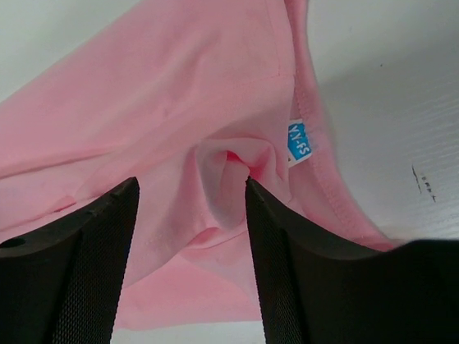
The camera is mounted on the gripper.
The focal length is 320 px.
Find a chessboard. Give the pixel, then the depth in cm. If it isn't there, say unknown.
unknown
How broad is the blue-and-white size tag? If it isn't there, say unknown.
The estimated width of the blue-and-white size tag is 1.3 centimetres.
